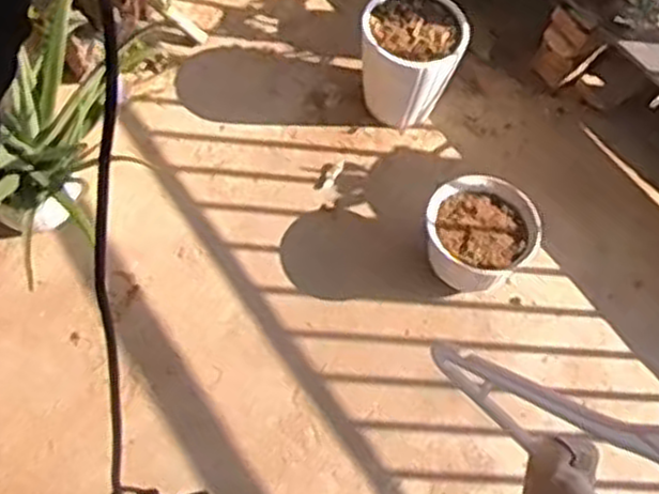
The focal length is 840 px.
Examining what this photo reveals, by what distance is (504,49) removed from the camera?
7.476 feet

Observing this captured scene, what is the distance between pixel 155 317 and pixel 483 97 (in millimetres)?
996

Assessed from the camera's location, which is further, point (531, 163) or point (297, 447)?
point (531, 163)

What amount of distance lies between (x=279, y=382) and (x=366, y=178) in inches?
22.08

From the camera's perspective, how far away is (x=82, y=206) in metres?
1.871

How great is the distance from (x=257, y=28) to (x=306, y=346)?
936 millimetres

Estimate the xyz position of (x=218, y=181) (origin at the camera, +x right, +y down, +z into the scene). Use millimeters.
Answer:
(-268, -159, 2029)

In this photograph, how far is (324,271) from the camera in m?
1.915

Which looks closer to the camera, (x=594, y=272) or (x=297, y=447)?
(x=297, y=447)

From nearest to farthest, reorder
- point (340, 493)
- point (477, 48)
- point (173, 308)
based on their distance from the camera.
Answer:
point (340, 493) → point (173, 308) → point (477, 48)

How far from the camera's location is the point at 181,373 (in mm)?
1786

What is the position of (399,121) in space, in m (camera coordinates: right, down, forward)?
(0.181, -0.325, 2.152)

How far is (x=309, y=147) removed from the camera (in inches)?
81.81

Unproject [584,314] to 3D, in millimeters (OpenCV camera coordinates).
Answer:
(581, 155, 1885)

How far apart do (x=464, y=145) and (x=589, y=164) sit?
1.091 ft

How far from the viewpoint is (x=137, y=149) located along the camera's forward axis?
6.665ft

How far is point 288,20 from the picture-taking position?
2.290 meters

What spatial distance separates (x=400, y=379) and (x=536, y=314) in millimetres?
365

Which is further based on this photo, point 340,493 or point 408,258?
point 408,258

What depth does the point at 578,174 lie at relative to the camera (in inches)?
83.37

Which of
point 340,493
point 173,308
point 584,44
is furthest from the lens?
point 584,44

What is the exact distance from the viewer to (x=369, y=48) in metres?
2.094

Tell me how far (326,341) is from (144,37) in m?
0.928
